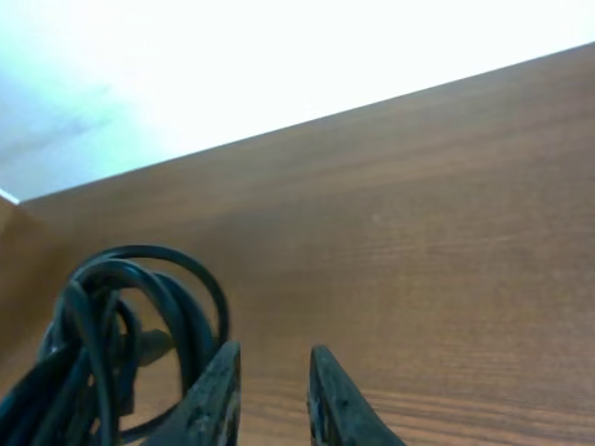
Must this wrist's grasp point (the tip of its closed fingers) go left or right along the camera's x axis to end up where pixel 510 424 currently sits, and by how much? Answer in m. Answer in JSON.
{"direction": "right", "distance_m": 0.168}

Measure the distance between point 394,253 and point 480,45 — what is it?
273mm

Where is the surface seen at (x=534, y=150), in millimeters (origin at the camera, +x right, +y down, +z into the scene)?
(247, -76, 428)

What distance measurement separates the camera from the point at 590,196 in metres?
0.380

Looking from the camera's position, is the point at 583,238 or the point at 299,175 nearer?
the point at 583,238

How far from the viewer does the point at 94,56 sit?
562 millimetres

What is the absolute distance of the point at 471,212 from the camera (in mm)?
423

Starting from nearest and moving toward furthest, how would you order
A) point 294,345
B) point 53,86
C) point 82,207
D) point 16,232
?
point 294,345, point 53,86, point 82,207, point 16,232

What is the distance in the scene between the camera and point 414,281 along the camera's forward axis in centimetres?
41.0

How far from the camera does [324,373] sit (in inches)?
3.06

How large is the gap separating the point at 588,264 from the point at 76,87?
2.295ft

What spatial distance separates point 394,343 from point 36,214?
85.1 cm

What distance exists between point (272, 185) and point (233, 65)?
0.571 feet

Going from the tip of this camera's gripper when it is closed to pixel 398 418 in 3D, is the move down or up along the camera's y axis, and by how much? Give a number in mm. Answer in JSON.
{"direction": "down", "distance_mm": 134}

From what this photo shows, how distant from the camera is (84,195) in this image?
2.699 ft

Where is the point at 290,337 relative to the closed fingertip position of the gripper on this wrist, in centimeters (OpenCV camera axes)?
(-0.3, 9.0, 34.3)

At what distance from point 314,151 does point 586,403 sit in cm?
40.7

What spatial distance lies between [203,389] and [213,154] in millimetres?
647

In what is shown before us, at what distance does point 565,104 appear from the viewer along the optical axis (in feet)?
1.445

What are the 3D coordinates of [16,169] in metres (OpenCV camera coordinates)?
(-0.606, -0.116, 0.833)

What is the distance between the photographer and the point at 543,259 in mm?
369

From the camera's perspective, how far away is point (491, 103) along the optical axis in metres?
0.485

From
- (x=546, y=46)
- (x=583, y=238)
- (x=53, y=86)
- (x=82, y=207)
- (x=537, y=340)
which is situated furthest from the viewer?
(x=82, y=207)

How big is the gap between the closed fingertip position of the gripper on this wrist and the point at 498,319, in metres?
0.323

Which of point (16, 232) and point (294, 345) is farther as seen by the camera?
point (16, 232)

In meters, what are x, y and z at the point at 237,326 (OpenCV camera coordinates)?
(-0.072, 0.123, 0.476)

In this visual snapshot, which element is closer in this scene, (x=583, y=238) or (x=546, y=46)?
(x=583, y=238)
